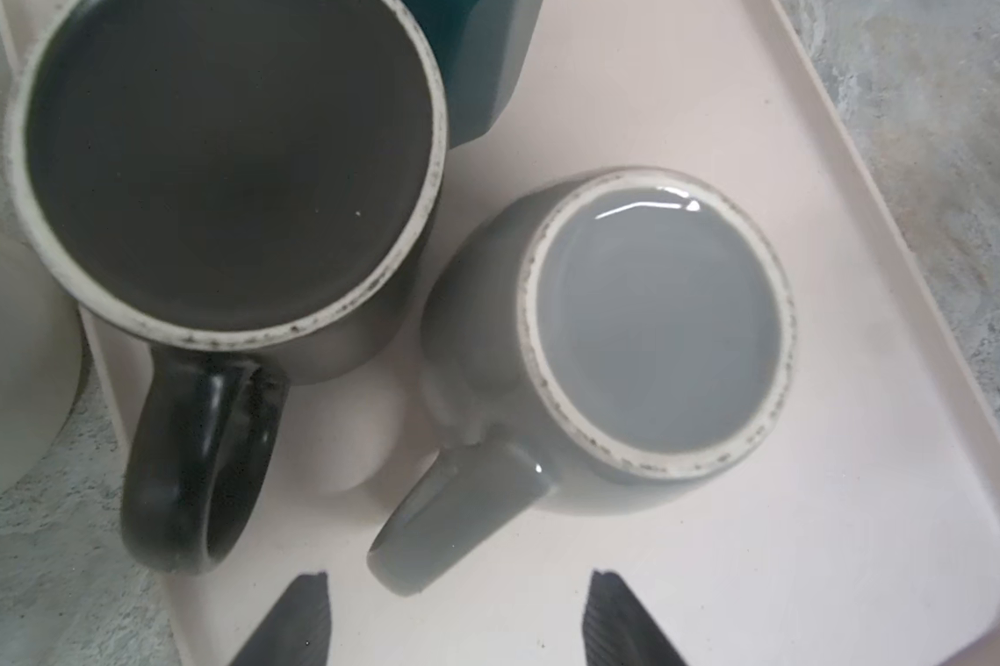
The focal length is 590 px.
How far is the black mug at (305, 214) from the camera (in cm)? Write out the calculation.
True size ≈ 6.6 cm
Edge pixels: (68, 291), (441, 171)
Size in the image = √((441 − 68)² + (291 − 171)²) = 392 px
Distance from the camera = focal length × true size ÷ size in the image = 590 × 6.6 ÷ 392 = 9.9 cm
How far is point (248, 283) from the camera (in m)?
0.10
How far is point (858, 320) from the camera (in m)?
0.22
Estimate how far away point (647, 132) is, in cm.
22.3
